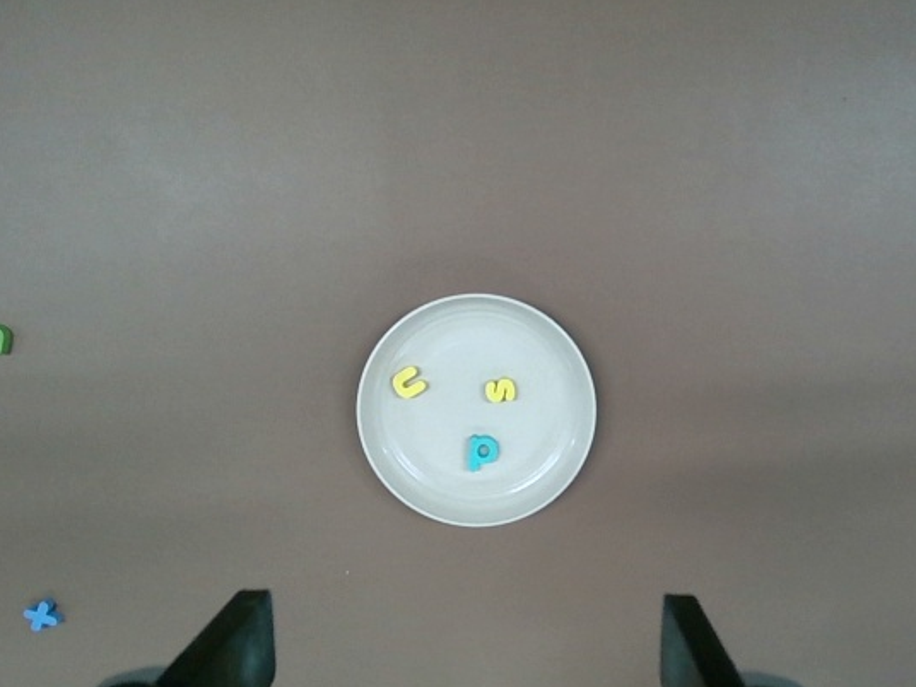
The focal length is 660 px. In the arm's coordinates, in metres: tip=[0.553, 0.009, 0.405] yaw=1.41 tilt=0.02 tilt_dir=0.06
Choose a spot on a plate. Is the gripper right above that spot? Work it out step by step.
Plate: pixel (475, 395)
Where the gripper would land: (497, 373)
Offset right in the image ≈ -0.018 m
Offset up in the image ≈ -0.018 m
Image right, in the arm's axes = (cos(yaw), sin(yaw)) = (cos(1.41), sin(1.41)) = (0.160, 0.987)
Image up, in the arm's axes = (-sin(yaw), cos(yaw)) = (-0.987, 0.160)
Move = offset right * image right + offset up * image up = -0.018 * (0.160, 0.987) + (-0.018) * (-0.987, 0.160) = (0.015, -0.021) m
New position = tip + move = (0.553, 0.009) + (0.015, -0.021) = (0.568, -0.012) m
Length of the move = sqrt(0.015^2 + (-0.021)^2) = 0.026 m
Lined up (within 0.02 m)? 0.026 >= 0.02, so no
